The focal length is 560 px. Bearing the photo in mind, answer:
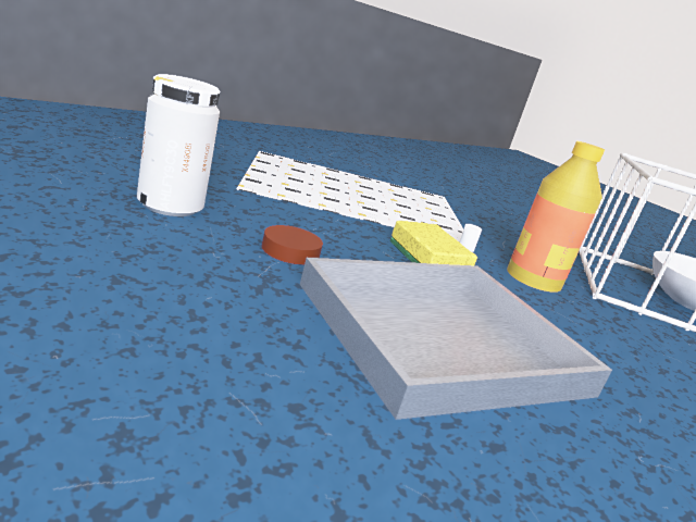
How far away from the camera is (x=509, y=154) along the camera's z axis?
1.51m

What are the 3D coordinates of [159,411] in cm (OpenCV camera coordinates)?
(-10.0, 8.0, 30.0)

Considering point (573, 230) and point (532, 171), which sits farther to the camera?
point (532, 171)

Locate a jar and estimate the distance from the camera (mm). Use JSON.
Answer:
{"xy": [177, 145], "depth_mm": 511}

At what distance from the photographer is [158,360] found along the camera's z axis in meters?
0.34

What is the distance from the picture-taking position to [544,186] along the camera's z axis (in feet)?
1.98

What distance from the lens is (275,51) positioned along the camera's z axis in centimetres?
104.3

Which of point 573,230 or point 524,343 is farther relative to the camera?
point 573,230

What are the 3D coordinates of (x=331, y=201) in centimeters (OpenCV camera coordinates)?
(-2.1, -7.5, 71.8)

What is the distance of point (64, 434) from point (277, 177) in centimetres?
52.4

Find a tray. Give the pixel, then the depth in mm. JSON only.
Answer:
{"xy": [447, 337], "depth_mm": 454}

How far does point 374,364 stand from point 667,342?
0.37 m

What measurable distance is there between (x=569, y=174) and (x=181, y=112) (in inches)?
15.33

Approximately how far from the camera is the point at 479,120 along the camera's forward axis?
152.1cm

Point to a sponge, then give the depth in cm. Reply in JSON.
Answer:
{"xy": [430, 245], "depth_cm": 57.6}

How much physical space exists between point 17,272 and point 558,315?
18.64 inches

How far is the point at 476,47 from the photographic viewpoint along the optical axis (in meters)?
1.38

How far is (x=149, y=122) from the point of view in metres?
0.51

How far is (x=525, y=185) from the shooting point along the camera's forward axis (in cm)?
116.5
